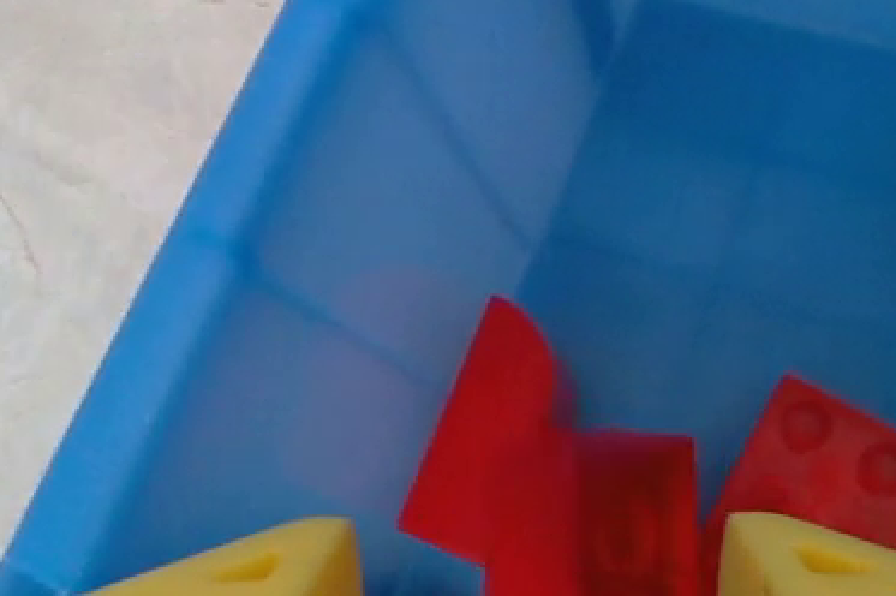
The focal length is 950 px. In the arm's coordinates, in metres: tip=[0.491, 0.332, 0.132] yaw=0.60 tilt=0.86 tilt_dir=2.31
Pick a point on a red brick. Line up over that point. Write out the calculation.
Red brick: pixel (594, 592)
Going straight down, the gripper lands at: (603, 580)
Gap right in the image ≈ -0.002 m
Gap up in the image ≈ -0.002 m
Image right, in the arm's axes = (cos(yaw), sin(yaw)) = (cos(0.60), sin(0.60)) = (0.825, 0.565)
Image up, in the arm's axes = (-sin(yaw), cos(yaw)) = (-0.565, 0.825)
Move = gap right * image right + gap up * image up = -0.002 * (0.825, 0.565) + (-0.002) * (-0.565, 0.825) = (-0.001, -0.003) m
Target = tip + move = (0.491, 0.332) + (-0.001, -0.003) = (0.490, 0.329) m
Distance to move = sqrt((-0.001)^2 + (-0.003)^2) = 0.003 m
Already lined up (within 0.02 m)? 0.003 < 0.02, so yes
